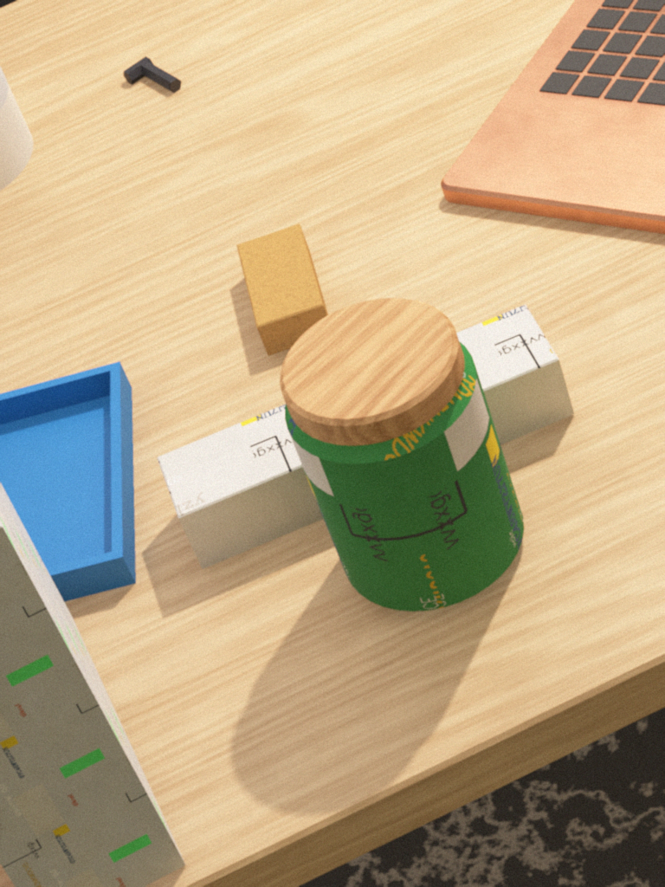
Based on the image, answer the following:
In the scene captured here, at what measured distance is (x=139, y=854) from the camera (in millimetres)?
889

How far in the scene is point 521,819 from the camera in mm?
1741

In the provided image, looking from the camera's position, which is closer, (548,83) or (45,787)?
(45,787)

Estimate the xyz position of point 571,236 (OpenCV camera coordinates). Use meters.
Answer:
(0.118, -0.102, 1.118)

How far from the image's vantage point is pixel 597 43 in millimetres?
1206

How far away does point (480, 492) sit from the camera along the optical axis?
0.930m

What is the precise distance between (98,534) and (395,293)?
19.6 cm

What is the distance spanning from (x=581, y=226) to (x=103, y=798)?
412 mm

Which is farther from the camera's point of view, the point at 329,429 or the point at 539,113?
the point at 539,113

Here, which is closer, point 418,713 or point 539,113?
point 418,713

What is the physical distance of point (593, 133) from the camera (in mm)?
1152

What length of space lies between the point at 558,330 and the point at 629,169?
0.348ft

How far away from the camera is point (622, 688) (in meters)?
0.914

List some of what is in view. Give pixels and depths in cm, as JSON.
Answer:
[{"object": "jar", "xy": [402, 454], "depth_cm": 89.6}]

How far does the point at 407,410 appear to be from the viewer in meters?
0.887

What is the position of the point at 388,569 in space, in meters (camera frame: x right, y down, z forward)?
(0.023, 0.052, 0.943)

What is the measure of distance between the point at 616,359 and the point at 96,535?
0.254 metres

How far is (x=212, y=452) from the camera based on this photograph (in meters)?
1.022
